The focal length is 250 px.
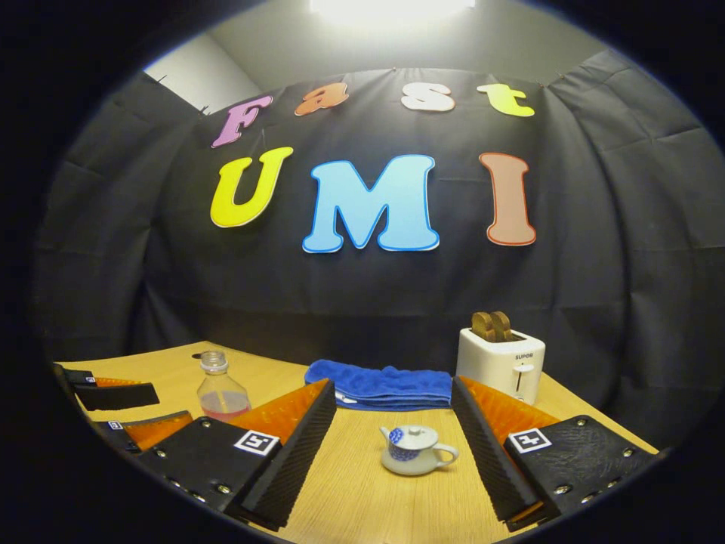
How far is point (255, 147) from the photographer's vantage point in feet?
2.350

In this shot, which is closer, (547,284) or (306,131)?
(547,284)

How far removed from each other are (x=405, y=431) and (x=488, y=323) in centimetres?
28.2

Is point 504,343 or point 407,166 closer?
point 504,343

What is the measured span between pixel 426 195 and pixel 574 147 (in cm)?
65.5

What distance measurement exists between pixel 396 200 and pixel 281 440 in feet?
2.004

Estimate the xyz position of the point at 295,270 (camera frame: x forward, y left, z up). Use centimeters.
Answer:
(63.3, 18.0, 0.6)

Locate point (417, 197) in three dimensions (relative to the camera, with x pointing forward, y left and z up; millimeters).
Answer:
(589, -138, 220)

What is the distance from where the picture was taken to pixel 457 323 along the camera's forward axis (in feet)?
1.816

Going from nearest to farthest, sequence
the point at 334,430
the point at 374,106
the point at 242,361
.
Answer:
1. the point at 334,430
2. the point at 242,361
3. the point at 374,106

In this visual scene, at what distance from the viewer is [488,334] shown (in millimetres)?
399

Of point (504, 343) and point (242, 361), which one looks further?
point (242, 361)

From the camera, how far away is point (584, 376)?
38.0cm

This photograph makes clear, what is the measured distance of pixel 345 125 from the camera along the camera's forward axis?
2.234 feet

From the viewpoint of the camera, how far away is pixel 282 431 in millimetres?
80

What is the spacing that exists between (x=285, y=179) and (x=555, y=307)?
89.5 cm

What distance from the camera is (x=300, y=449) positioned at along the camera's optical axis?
7.3 cm

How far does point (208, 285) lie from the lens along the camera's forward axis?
636 mm

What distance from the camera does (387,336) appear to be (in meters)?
0.582

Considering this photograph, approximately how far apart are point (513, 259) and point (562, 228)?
20.8cm

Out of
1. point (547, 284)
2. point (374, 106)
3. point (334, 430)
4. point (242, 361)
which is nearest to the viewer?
point (334, 430)

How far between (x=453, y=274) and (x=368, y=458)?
0.484 meters

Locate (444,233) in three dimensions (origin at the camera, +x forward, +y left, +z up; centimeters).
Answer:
(56.9, -20.2, 11.1)
